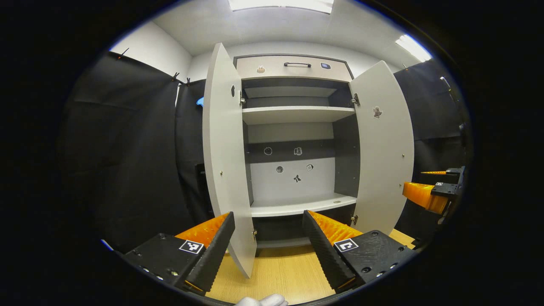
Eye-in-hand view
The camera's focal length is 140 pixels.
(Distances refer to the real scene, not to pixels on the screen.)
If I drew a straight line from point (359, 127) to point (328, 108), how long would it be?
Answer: Somewhere around 150 mm.
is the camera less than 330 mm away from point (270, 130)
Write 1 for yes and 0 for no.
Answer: 0
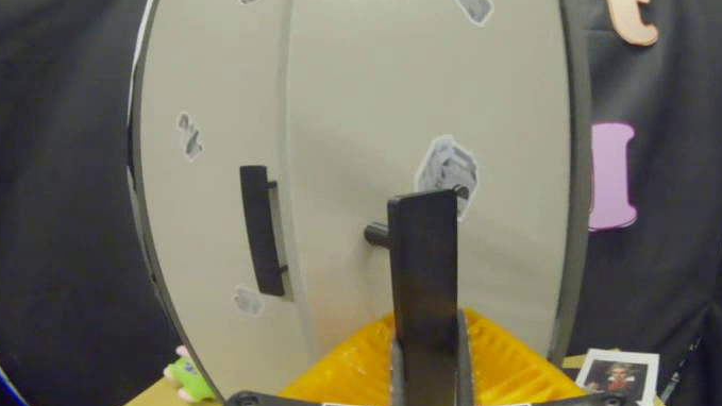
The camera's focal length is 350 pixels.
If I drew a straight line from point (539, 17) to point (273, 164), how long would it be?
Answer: Somewhere around 302 mm.
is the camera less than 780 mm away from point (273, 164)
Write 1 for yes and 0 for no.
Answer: 1
